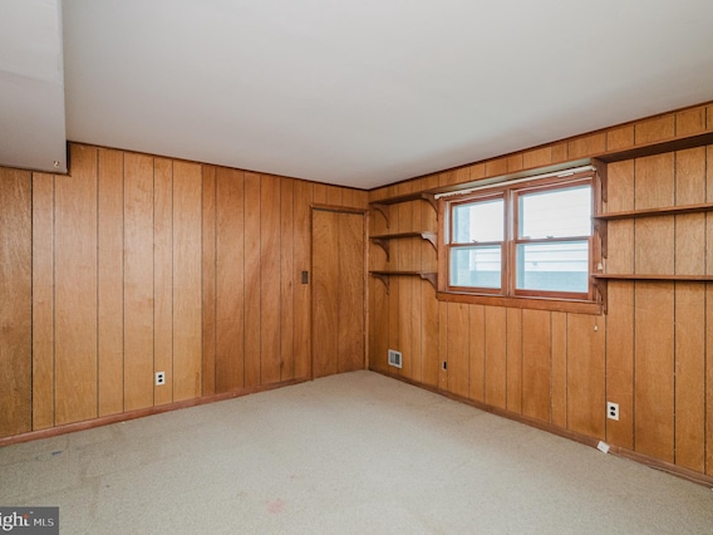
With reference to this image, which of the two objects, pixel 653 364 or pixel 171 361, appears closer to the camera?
pixel 653 364

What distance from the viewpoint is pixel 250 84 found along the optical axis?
2.14 meters

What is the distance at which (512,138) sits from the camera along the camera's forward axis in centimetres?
294

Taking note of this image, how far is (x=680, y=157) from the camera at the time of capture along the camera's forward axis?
7.81ft

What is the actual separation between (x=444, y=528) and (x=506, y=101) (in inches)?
95.6

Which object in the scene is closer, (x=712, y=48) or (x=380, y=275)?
(x=712, y=48)

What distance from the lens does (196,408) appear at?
3655mm

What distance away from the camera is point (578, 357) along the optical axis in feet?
9.46

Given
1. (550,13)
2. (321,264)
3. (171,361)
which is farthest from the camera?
(321,264)

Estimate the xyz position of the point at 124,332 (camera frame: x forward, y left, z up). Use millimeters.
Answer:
(3419, 2010, -563)

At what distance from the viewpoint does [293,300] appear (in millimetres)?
4419

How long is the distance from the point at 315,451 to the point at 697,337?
265 cm

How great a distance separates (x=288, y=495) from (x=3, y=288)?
2.63 meters

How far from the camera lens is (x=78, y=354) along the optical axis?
3.23 m

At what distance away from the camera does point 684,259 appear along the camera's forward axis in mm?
2362

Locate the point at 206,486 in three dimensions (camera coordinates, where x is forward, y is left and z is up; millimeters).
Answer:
(2339, 898, -1319)

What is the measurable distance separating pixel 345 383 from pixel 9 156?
3.50 m

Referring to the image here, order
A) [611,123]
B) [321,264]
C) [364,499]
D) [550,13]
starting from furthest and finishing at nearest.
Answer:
1. [321,264]
2. [611,123]
3. [364,499]
4. [550,13]

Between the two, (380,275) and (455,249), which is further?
(380,275)

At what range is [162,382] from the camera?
11.8ft

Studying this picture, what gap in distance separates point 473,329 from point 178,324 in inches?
111

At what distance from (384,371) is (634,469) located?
2752 millimetres

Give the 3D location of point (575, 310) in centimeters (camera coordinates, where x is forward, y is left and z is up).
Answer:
(288, -171, -34)
